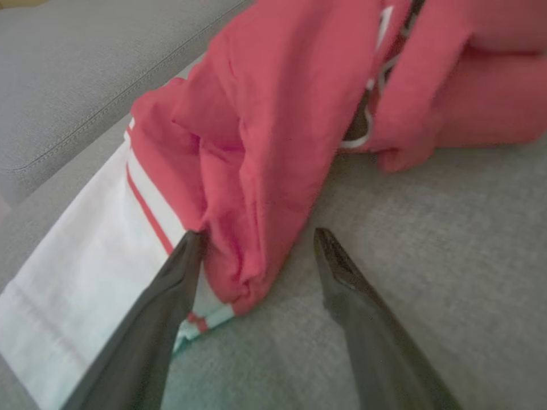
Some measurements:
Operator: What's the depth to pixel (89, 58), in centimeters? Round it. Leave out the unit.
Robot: 40
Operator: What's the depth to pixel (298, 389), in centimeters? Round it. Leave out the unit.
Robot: 8
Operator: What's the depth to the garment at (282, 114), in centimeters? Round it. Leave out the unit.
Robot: 9
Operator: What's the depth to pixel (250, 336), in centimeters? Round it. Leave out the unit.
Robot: 9
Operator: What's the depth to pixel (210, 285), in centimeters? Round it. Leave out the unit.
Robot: 10
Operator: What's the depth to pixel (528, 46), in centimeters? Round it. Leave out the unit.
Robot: 9
